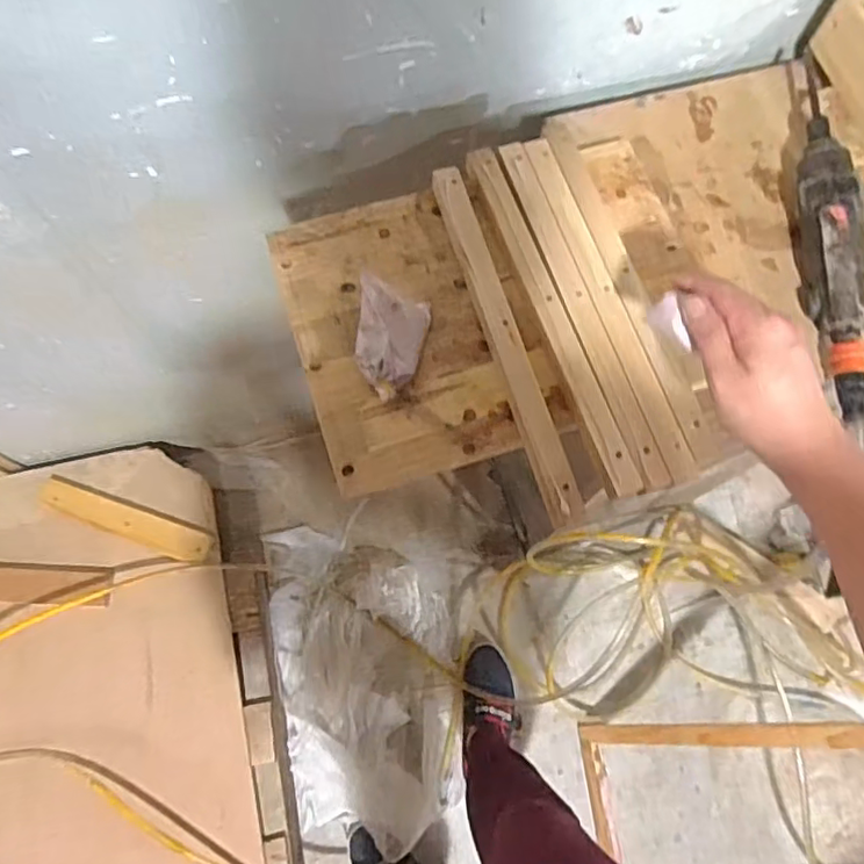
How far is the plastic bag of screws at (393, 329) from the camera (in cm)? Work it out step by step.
Endpoints: (393, 287), (383, 402)
Real size ≈ 8.7 cm
Apparent size = √((393 - 383)² + (402 - 287)²) = 115 px
Focal length ≈ 670 px
Distance = focal length · real size / apparent size = 670 · 8.7 / 115 = 50.7 cm
